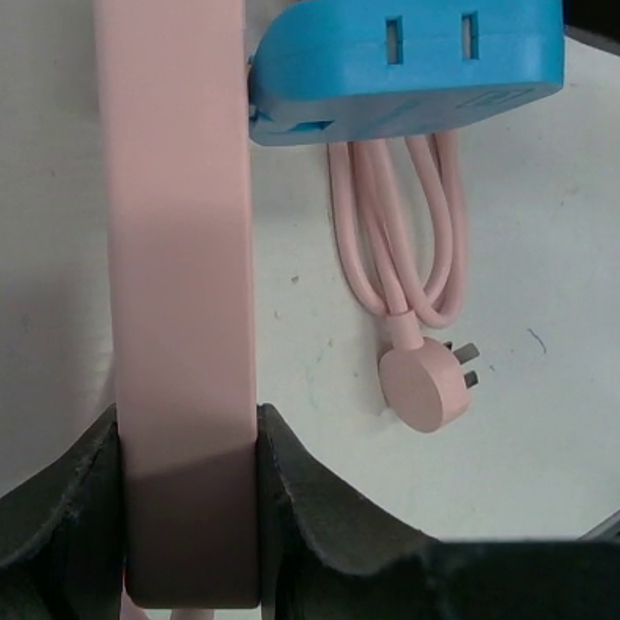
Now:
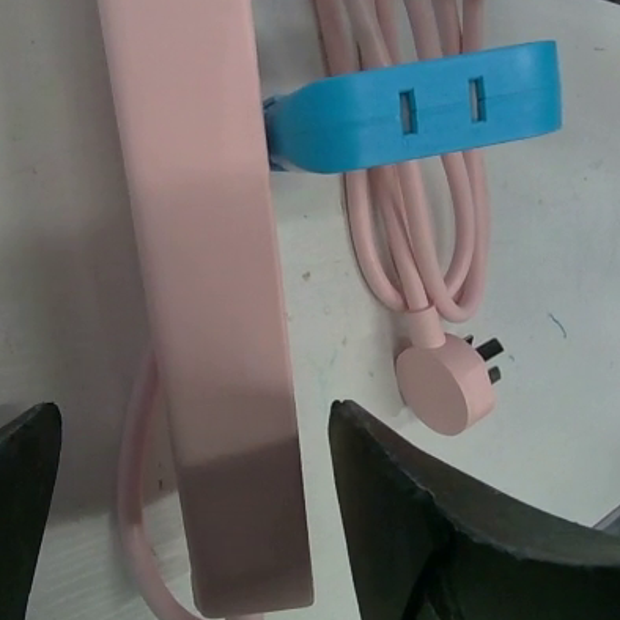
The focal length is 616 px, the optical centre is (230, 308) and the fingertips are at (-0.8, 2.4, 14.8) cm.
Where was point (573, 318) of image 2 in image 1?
[553, 335]
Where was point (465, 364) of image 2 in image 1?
[440, 364]
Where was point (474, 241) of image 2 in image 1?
[453, 252]
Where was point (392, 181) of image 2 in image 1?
[375, 193]
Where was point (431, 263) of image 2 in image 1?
[411, 271]
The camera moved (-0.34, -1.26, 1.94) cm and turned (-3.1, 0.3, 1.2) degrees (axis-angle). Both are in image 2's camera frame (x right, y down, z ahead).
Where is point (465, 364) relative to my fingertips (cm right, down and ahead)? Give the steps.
Match in image 1: (440, 364)
Lens distortion: small
Without the rotation = (440, 364) rotated by (3.1, -0.3, -1.2) degrees = (437, 326)
Shift in y = 326 − 364 = -38 px
Pixels from centre = 326 − 308 = 18 px
Depth = (focal length × move down − pixels from centre × move ahead) / shift = (616 × (-1.26) − 18 × 1.94) / (-38) = (-776.16 − 34.92) / (-38) = -811.08 / (-38) = 21.3 cm
Right of the camera = (x − centre x) × depth / focal length = (465 − 230) × 21.3 / 616 = 8.1 cm
Down from the camera = (y − centre y) × depth / focal length = (364 − 308) × 21.3 / 616 = 1.9 cm
From the fingertips = (right, down, depth) − fingertips = (8.1, 1.9, 21.3) − (-0.8, 2.4, 14.8) = (8.9, -0.5, 6.5) cm
Between the fingers? no
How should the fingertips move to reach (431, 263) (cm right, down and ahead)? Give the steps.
Match in image 1: (411, 271)
Lens distortion: small
Without the rotation = (411, 271) rotated by (3.1, -0.3, -1.2) degrees = (407, 234)
Shift in y = 234 − 263 = -29 px
Pixels from centre = 234 − 308 = -74 px
Depth = (focal length × move down − pixels from centre × move ahead) / shift = (616 × (-1.26) − (-74) × 1.94) / (-29) = (-776.16 − (-143.56)) / (-29) = -632.6 / (-29) = 21.8 cm
Right of the camera = (x − centre x) × depth / focal length = (431 − 230) × 21.8 / 616 = 7.1 cm
Down from the camera = (y − centre y) × depth / focal length = (263 − 308) × 21.8 / 616 = -1.6 cm
From the fingertips = (right, down, depth) − fingertips = (7.1, -1.6, 21.8) − (-0.8, 2.4, 14.8) = (7.9, -4.0, 7.0) cm
Between the fingers? no
